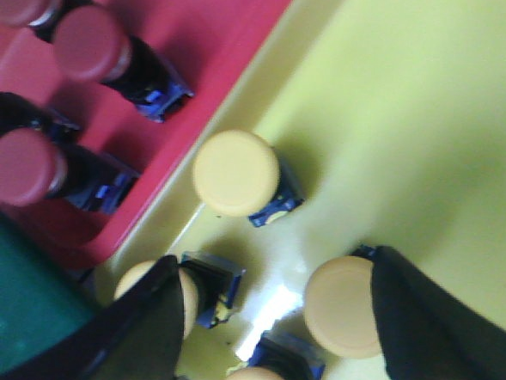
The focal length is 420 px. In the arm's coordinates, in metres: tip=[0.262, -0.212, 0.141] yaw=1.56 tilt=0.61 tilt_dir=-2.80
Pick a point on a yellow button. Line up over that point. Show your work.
Yellow button: pixel (235, 168)
Where the gripper would land: (315, 274)
Gap right in the image ≈ -0.032 m
Gap up in the image ≈ 0.045 m
Image right, in the arm's axes = (cos(yaw), sin(yaw)) = (cos(1.56), sin(1.56)) = (0.011, 1.000)
Image up, in the arm's axes = (-sin(yaw), cos(yaw)) = (-1.000, 0.011)
Move = gap right × image right + gap up × image up = -0.032 × (0.011, 1.000) + 0.045 × (-1.000, 0.011) = (-0.045, -0.032) m
Goal = tip + move = (0.262, -0.212) + (-0.045, -0.032) = (0.217, -0.244) m
Length of the move = √((-0.045)² + (-0.032)²) = 0.055 m
Lined up already (within 0.02 m)? 0.055 ≥ 0.02, so no
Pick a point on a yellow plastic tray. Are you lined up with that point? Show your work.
Yellow plastic tray: pixel (398, 85)
Where the gripper would land: (315, 274)
Gap right in the image ≈ 0.042 m
Gap up in the image ≈ 0.103 m
Image right, in the arm's axes = (cos(yaw), sin(yaw)) = (cos(1.56), sin(1.56)) = (0.011, 1.000)
Image up, in the arm's axes = (-sin(yaw), cos(yaw)) = (-1.000, 0.011)
Move = gap right × image right + gap up × image up = 0.042 × (0.011, 1.000) + 0.103 × (-1.000, 0.011) = (-0.103, 0.043) m
Goal = tip + move = (0.262, -0.212) + (-0.103, 0.043) = (0.159, -0.169) m
Length of the move = √((-0.103)² + 0.043²) = 0.112 m
Lined up (within 0.02 m)? 0.112 ≥ 0.02, so no
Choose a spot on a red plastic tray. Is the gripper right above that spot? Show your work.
Red plastic tray: pixel (207, 19)
Where the gripper would land: (315, 274)
Gap right in the image ≈ -0.075 m
Gap up in the image ≈ 0.161 m
Image right, in the arm's axes = (cos(yaw), sin(yaw)) = (cos(1.56), sin(1.56)) = (0.011, 1.000)
Image up, in the arm's axes = (-sin(yaw), cos(yaw)) = (-1.000, 0.011)
Move = gap right × image right + gap up × image up = -0.075 × (0.011, 1.000) + 0.161 × (-1.000, 0.011) = (-0.162, -0.073) m
Goal = tip + move = (0.262, -0.212) + (-0.162, -0.073) = (0.100, -0.285) m
Length of the move = √((-0.162)² + (-0.073)²) = 0.178 m
Lined up (within 0.02 m)? 0.178 ≥ 0.02, so no
